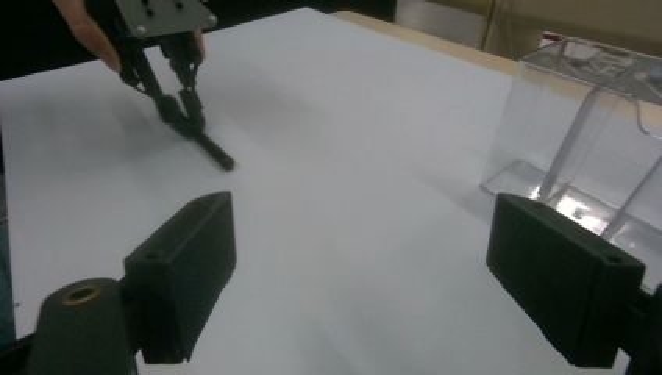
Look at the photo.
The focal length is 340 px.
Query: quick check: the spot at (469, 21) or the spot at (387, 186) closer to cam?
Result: The spot at (387, 186)
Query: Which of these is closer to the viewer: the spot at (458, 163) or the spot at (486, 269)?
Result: The spot at (486, 269)
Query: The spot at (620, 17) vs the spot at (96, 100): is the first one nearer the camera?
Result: No
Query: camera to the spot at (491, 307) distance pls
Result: 7.5 inches
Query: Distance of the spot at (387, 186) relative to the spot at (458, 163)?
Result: 2.7 inches
